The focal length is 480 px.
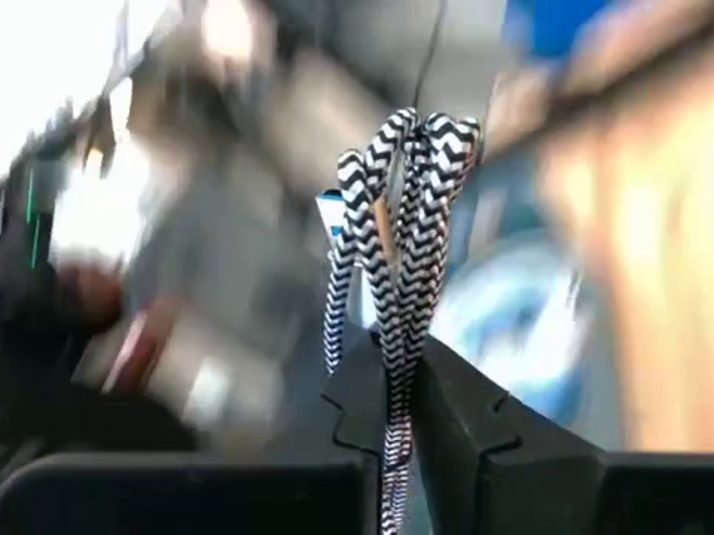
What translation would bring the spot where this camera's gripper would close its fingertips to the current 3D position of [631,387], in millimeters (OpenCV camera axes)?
(207, 75, 270)

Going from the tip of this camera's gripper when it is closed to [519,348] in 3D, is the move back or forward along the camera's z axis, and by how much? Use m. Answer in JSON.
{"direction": "forward", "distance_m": 0.350}

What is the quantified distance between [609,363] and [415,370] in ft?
1.248

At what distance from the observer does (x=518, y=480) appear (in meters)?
0.049

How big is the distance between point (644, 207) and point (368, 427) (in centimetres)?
50.0

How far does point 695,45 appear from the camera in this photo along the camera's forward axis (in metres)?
0.502

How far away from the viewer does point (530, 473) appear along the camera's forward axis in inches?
1.85

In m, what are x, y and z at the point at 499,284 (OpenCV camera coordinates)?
(0.150, 0.018, 0.513)

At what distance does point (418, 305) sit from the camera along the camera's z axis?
0.086 metres

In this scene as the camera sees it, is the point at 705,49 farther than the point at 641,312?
Yes

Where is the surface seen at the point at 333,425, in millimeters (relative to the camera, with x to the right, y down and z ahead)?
(-3, 21, 64)

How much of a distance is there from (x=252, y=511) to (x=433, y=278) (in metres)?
0.055

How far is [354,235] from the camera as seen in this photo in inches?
3.37

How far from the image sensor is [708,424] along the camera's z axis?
0.324 meters

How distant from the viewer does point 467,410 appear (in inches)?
2.71

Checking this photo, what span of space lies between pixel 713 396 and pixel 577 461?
0.376 m

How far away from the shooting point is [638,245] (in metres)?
0.453

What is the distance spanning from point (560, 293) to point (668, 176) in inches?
6.04

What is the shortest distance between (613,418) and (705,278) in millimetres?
133

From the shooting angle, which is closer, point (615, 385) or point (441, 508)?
point (441, 508)

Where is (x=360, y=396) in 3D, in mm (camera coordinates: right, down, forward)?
(1, 20, 73)

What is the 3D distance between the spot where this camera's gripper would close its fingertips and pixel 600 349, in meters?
0.374

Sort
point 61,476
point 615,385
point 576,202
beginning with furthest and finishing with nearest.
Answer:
point 576,202 > point 615,385 > point 61,476

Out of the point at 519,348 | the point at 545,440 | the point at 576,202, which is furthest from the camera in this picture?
the point at 576,202

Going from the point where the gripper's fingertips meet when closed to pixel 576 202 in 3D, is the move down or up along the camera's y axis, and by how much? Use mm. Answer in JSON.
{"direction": "up", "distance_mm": 91}

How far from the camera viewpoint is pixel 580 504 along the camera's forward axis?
0.039 m

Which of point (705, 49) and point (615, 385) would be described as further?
point (705, 49)
